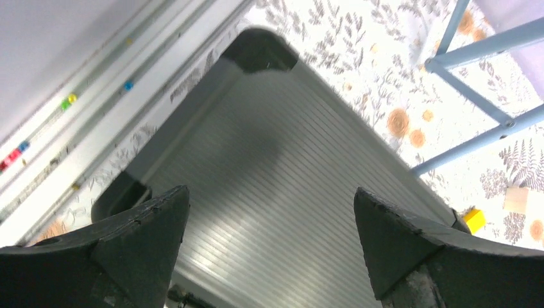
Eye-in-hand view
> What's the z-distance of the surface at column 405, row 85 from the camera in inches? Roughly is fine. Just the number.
15
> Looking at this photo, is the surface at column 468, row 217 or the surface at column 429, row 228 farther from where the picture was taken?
surface at column 468, row 217
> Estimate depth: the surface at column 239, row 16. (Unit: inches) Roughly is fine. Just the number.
12
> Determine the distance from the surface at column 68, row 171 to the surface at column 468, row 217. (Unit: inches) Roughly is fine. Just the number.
21
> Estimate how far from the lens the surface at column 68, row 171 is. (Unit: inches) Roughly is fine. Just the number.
11
